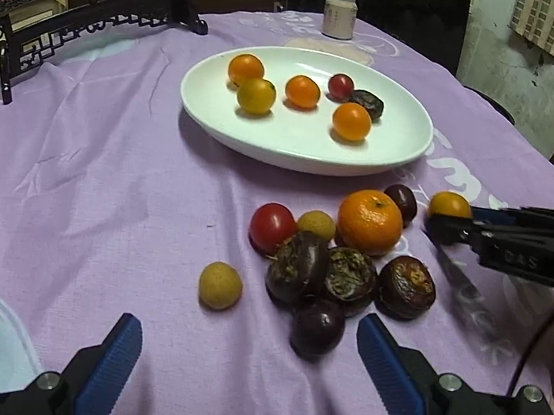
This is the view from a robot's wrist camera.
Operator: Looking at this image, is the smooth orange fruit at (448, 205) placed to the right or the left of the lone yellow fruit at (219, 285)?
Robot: right
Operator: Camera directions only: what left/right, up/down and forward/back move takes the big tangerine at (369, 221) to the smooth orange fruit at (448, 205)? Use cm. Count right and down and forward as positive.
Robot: [+7.4, -1.3, +1.5]
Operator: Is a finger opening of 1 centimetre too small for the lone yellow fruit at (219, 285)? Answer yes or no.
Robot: Yes.
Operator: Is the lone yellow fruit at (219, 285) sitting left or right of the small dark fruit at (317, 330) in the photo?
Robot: left
